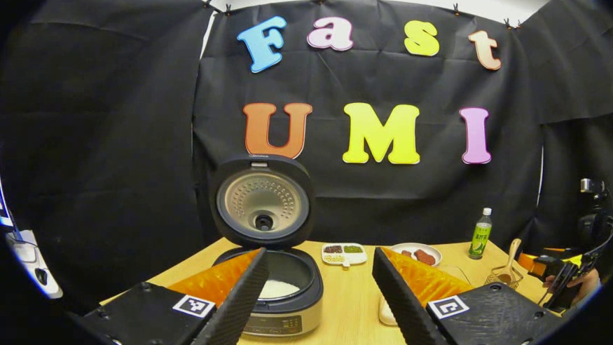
Q: What's the z-distance of the surface at <226, 119> from the camera (millimetres)? Tell me briefly.
A: Roughly 971 mm from the viewpoint.
Q: Need depth of the surface at <319, 33> from the camera. Measure in millimetres. Answer in a sentence.
A: It's about 875 mm away.
Q: How far do you reckon the surface at <319, 33> is from the surface at <185, 167> (millimetres)? Tell me briefly.
A: Close to 970 mm.
Q: Please report the distance between the lens and the surface at <501, 61>. Measure in millimetres. Tell me briefly.
A: 653 mm from the camera.
